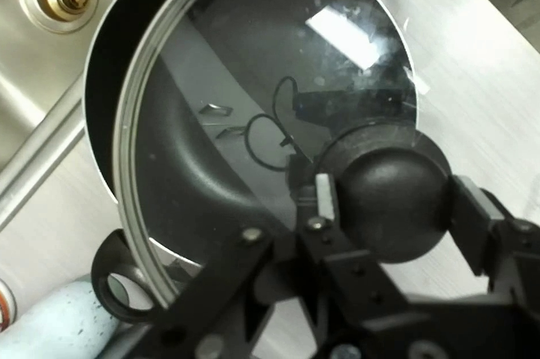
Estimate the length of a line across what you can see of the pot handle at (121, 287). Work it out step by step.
Physical size ≈ 7.1 cm
Opposite edges: (100, 245), (138, 322)
Size in pixels = √((138 − 100)² + (322 − 245)²) = 86 px
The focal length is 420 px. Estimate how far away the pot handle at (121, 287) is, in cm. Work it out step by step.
Depth = focal length × physical size / size in pixels = 420 × 7.1 / 86 = 34.7 cm
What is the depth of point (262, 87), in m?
0.201
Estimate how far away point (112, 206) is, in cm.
44.7
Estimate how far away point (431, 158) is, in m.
0.156
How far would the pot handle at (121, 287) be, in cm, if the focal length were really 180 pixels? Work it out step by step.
Depth = focal length × physical size / size in pixels = 180 × 7.1 / 86 = 14.9 cm
